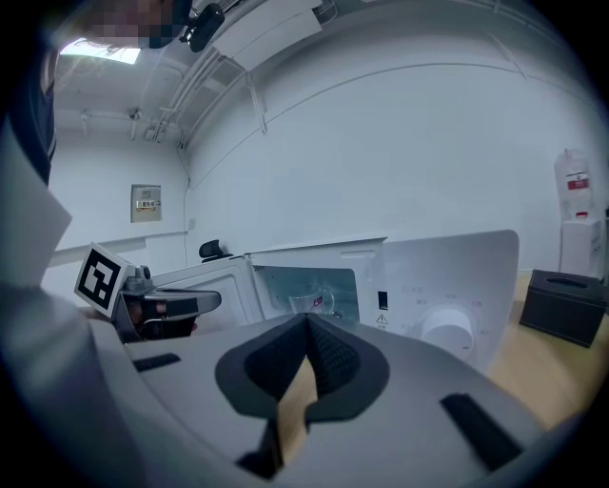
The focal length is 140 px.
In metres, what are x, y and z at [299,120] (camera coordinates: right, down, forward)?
(-0.065, -1.045, 0.989)

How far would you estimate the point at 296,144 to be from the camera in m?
1.034

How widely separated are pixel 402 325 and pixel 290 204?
112.5 cm

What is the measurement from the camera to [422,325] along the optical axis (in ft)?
0.273

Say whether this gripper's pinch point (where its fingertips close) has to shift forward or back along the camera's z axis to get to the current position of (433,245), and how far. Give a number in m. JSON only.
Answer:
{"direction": "back", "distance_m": 0.030}

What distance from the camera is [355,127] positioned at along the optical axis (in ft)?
2.663

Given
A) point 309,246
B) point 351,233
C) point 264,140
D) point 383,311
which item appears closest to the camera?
point 383,311

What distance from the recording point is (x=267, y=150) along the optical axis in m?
1.167

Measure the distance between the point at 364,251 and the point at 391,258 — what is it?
0.046 m

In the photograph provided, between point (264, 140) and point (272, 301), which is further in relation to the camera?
point (264, 140)

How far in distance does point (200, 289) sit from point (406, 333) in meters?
0.370

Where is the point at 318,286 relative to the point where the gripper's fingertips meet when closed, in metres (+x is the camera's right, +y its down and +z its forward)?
(0.051, 0.110, 0.443)

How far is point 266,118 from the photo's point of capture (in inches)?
44.54

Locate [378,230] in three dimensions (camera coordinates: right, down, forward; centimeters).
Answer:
(45.9, -9.4, 86.9)

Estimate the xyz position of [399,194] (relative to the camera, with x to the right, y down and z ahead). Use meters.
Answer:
(0.569, -0.308, 0.774)

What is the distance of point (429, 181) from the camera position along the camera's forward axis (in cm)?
67.2

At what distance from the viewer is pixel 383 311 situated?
142 millimetres

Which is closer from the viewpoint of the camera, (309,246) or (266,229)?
(309,246)

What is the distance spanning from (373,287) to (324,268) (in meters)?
0.070

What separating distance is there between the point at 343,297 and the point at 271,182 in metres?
1.115

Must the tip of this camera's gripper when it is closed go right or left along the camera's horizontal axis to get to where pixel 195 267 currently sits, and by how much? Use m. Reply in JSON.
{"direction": "left", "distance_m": 0.236}

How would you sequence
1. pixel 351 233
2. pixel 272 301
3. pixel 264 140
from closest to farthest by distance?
pixel 272 301 < pixel 351 233 < pixel 264 140

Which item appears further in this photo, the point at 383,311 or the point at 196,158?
the point at 196,158

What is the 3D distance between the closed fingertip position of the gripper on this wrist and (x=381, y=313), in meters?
0.101

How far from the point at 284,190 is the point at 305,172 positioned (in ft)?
0.737

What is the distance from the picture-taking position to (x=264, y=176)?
3.998 ft

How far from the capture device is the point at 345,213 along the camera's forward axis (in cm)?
94.7
